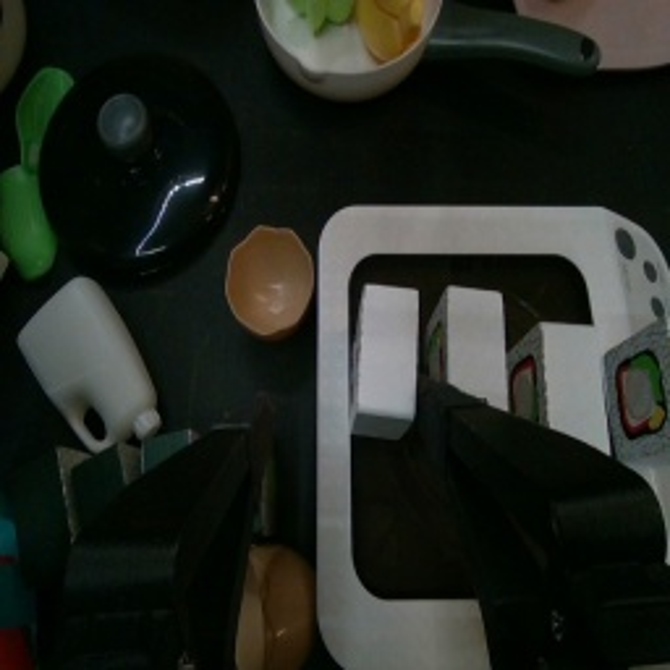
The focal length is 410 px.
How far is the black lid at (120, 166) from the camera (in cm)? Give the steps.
True size: about 10.7 cm
Edges: (40, 166), (236, 166)
Size in the image = 236 - 40 = 196 px
Distance from the camera = focal length * true size / size in the image = 410 * 10.7 / 196 = 22.4 cm
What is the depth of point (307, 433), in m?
0.204
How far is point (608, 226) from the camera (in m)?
0.197
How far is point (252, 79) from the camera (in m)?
0.259
